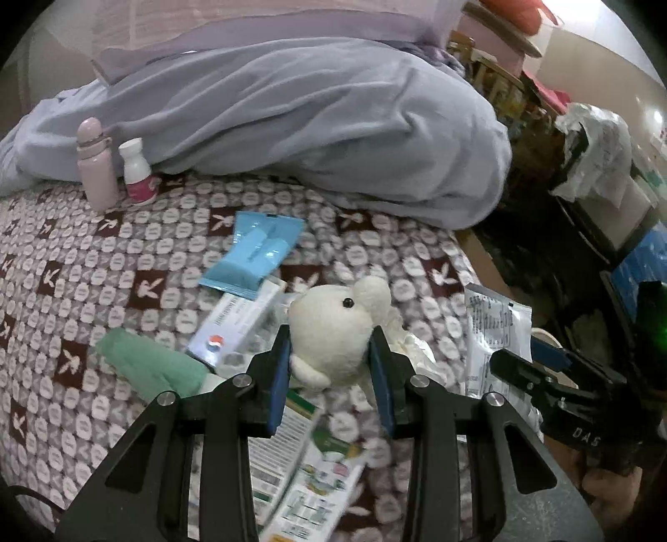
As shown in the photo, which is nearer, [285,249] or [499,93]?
[285,249]

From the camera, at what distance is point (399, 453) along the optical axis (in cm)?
17.6

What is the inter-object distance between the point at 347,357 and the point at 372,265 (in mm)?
213

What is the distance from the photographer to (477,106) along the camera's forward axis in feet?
0.817

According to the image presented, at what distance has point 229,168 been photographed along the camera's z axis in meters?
0.326

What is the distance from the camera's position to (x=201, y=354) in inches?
8.01

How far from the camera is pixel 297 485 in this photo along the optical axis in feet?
0.421

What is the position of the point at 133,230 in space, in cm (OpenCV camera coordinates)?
(-28.4, -6.1, 28.9)

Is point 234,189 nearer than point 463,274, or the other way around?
point 463,274

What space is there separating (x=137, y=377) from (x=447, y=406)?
215 millimetres

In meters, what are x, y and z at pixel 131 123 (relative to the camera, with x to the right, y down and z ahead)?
(-0.305, -0.230, 0.256)

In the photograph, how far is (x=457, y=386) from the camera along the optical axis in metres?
0.216

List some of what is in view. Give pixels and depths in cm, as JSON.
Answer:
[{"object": "blue packet", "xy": [254, 259], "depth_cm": 26.0}, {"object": "white plush toy", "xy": [334, 334], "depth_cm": 10.1}, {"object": "green-printed carton", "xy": [309, 471], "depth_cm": 13.7}, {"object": "white box", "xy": [238, 325], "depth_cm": 22.8}]

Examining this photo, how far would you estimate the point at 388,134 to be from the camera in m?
0.257

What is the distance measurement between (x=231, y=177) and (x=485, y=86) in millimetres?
902

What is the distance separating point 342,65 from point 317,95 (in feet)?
0.226

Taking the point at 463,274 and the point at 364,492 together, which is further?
the point at 463,274

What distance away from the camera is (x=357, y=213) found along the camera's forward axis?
1.179ft
